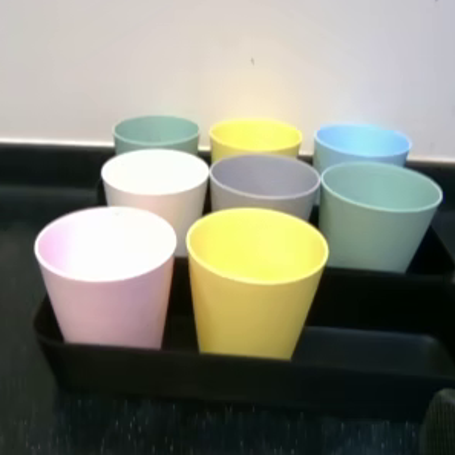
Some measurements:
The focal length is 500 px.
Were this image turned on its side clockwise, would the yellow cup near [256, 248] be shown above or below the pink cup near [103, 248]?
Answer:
below
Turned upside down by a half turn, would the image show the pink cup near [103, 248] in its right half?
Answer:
yes
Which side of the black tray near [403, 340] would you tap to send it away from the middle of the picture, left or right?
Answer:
left
